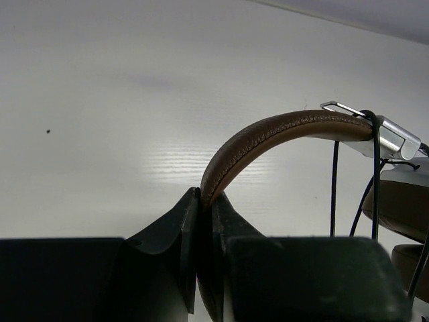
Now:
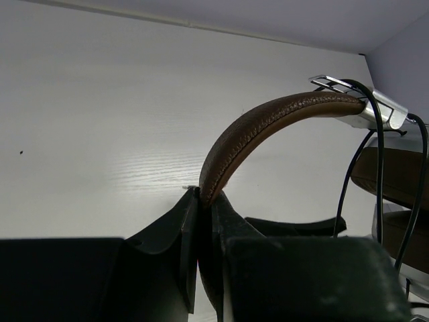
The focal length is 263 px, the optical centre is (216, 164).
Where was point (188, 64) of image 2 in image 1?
[245, 43]
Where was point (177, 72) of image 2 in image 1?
[233, 53]
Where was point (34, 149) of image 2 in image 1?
[62, 130]
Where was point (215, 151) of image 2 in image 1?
moved
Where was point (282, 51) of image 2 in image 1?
[357, 37]
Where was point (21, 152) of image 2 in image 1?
[47, 132]
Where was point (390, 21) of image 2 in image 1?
out of view
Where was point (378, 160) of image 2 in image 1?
moved
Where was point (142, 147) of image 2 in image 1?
[185, 138]
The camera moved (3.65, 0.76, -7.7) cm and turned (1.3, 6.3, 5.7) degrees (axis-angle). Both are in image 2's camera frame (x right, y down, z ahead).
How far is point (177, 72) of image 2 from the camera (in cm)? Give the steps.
In image 1: (233, 53)
Lens distortion: small
With the camera's turn undone = (233, 53) rotated by (-1.3, -6.3, -5.7) degrees = (193, 60)
Parallax in x = 193 - 177 = 16 px
Pixels from centre = 193 - 216 = -23 px
Depth = (focal length * move right - pixels from centre * move ahead) / parallax = (263 * 3.65 - (-23) * (-7.7)) / 16 = (959.95 - 177.1) / 16 = 782.85 / 16 = 48.9 cm
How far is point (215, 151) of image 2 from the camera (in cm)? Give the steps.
In image 1: it moved, so can't triangulate
Depth by eye ~ 12.9 cm
